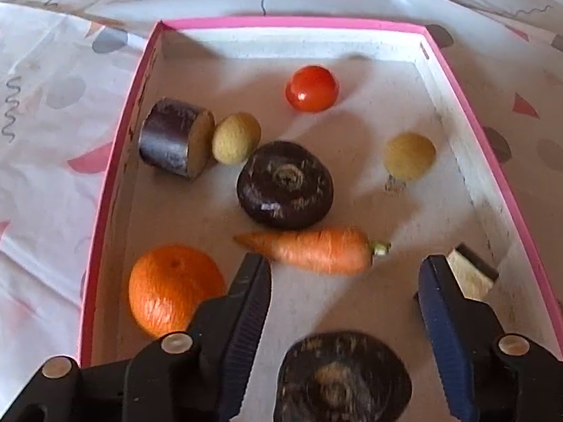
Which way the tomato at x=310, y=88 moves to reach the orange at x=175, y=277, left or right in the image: left.
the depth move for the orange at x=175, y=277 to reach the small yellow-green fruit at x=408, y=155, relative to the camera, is farther
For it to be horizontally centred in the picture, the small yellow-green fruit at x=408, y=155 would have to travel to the left.
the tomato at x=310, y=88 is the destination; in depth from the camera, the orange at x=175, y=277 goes farther
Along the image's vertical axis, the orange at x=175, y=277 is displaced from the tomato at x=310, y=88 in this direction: down.
